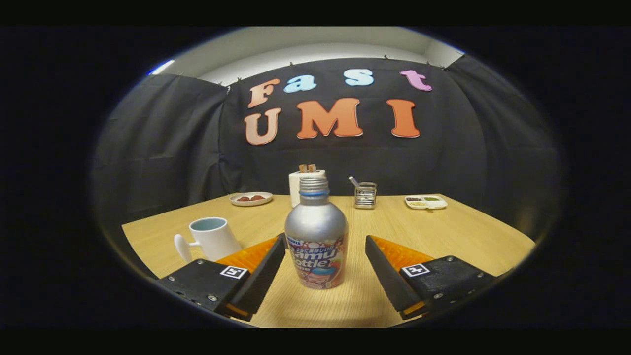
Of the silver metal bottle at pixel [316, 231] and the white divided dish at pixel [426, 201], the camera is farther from the white divided dish.
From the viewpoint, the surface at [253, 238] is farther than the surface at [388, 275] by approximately 28.3 cm.
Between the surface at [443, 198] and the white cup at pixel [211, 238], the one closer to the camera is the white cup at pixel [211, 238].
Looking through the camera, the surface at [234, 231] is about 39.7 cm away.
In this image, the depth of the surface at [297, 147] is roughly 90.9 cm.
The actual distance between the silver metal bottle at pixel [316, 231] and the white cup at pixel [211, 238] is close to 20.8 cm.
